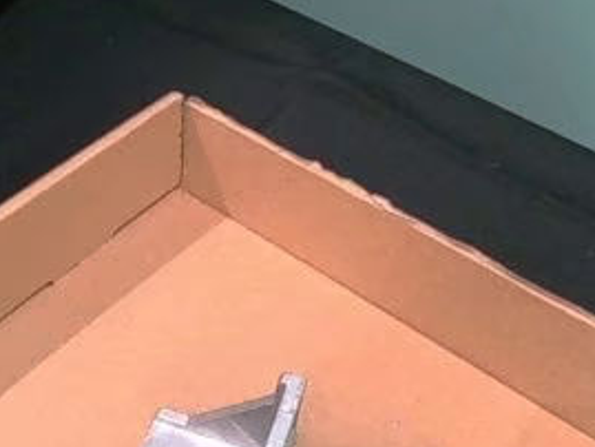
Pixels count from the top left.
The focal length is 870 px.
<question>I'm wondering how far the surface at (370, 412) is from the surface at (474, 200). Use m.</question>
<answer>About 0.111 m.</answer>
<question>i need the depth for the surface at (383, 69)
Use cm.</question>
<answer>About 39.3 cm.</answer>
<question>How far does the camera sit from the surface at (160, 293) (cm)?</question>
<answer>About 28.6 cm.</answer>
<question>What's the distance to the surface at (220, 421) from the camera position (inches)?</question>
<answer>About 9.2 in.</answer>
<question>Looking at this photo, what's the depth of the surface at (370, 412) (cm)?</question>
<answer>About 26.4 cm.</answer>
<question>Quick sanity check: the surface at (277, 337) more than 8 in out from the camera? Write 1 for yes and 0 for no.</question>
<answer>1</answer>
